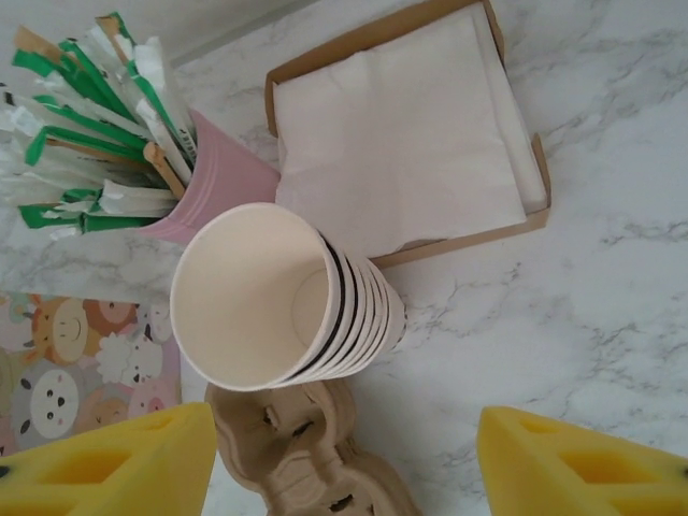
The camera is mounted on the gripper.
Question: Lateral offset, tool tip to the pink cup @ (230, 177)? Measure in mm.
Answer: Left by 90 millimeters

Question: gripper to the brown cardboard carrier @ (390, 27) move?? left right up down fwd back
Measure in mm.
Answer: Right by 39 millimeters; up by 96 millimeters; forward by 368 millimeters

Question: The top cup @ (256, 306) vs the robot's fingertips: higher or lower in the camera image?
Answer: Higher

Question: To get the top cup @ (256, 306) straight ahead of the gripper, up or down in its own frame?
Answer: Down

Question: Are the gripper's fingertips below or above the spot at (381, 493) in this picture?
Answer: Above

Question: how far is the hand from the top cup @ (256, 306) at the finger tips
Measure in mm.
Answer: 176 millimeters

